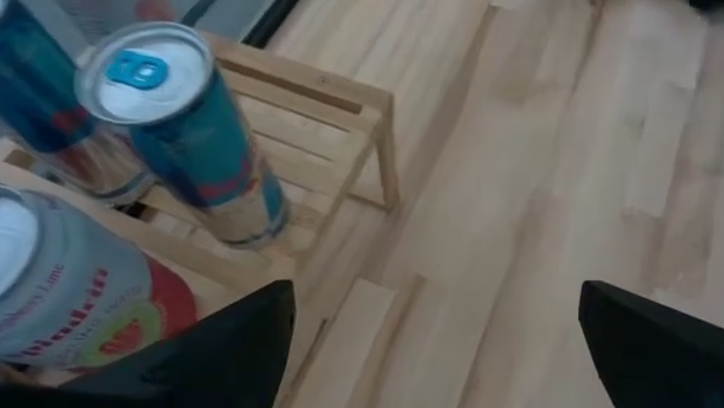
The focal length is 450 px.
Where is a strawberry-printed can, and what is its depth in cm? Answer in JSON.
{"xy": [40, 299], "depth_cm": 16.2}
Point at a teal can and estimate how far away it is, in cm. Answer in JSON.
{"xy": [179, 125], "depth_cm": 18.0}
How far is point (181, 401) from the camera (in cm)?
6.1
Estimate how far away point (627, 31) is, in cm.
58.7
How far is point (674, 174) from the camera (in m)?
0.50
